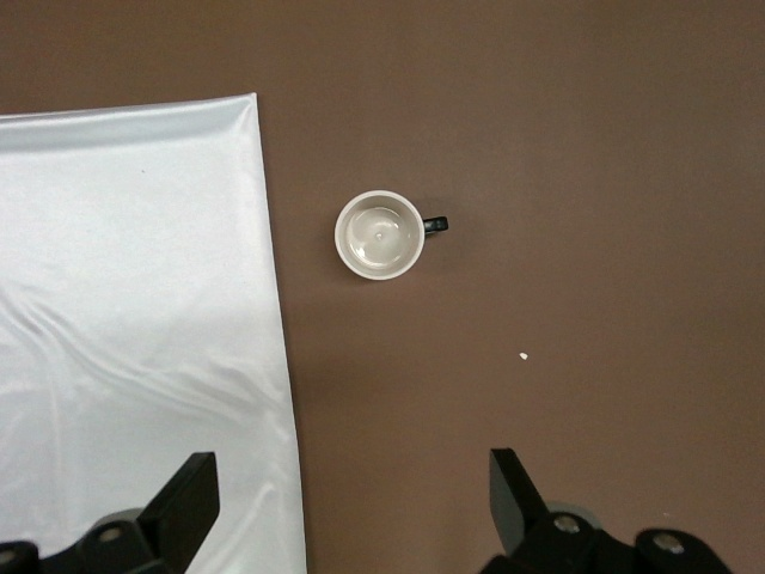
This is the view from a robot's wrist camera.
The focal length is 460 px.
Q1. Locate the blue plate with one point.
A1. The camera can't see the blue plate from here.

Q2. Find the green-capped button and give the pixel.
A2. I can't tell, because I don't see any green-capped button.

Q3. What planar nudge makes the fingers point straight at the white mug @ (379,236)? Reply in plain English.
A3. The alignment correction needed for the white mug @ (379,236) in the tool frame is 0.008 metres right and 0.077 metres up.

